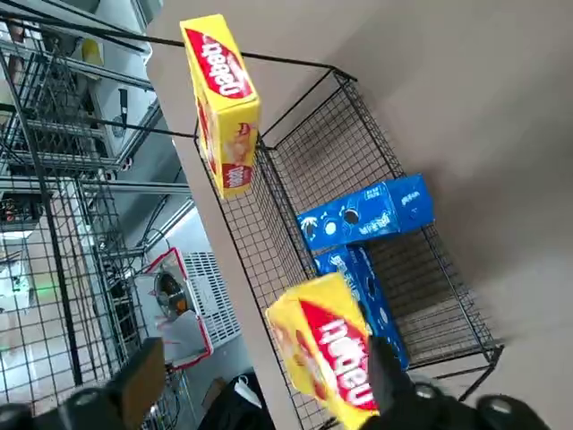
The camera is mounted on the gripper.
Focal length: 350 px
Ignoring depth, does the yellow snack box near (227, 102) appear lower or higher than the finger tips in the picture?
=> higher
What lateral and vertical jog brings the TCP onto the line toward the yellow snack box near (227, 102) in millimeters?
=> left: 37 / up: 128
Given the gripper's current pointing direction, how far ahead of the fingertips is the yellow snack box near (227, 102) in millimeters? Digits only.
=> 122
